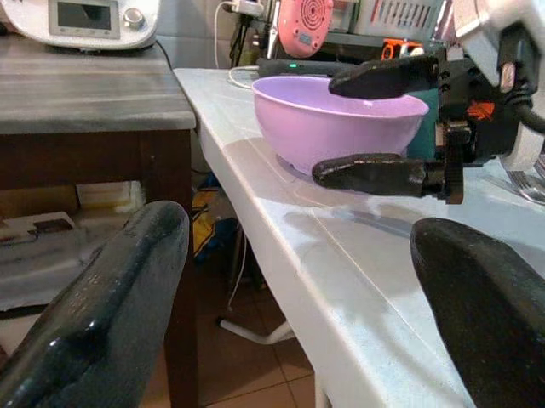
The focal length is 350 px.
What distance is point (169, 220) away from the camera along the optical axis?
86mm

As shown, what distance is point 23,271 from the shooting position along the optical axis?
0.750 metres

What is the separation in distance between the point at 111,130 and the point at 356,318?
1.104 feet

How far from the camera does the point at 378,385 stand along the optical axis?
14.7 cm

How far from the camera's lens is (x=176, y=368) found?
695 mm

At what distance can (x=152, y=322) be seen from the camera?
73 mm

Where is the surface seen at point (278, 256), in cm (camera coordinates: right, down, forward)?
(0.2, 3.6, 23.1)

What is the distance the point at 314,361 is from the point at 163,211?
0.141 metres

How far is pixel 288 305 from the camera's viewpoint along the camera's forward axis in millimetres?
218

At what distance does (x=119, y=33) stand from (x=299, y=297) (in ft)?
2.249

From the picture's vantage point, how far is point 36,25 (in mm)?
631

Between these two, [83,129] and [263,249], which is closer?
[263,249]

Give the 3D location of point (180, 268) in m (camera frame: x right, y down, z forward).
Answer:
(-0.026, 0.018, 0.094)

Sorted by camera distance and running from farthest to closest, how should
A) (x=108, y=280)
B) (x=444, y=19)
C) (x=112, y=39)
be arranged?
(x=444, y=19) > (x=112, y=39) > (x=108, y=280)

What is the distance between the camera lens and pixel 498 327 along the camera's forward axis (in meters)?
0.065

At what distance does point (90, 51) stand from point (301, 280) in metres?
0.713

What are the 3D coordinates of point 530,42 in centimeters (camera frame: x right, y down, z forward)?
(9.7, -6.1, 13.0)

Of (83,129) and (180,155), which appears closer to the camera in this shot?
(83,129)

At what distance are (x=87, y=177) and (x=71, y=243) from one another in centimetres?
50.7

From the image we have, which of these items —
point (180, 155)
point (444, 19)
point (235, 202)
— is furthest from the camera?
point (444, 19)

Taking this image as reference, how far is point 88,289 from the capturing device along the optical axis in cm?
6.0

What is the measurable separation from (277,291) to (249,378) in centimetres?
74.4

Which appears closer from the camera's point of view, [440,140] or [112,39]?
[440,140]
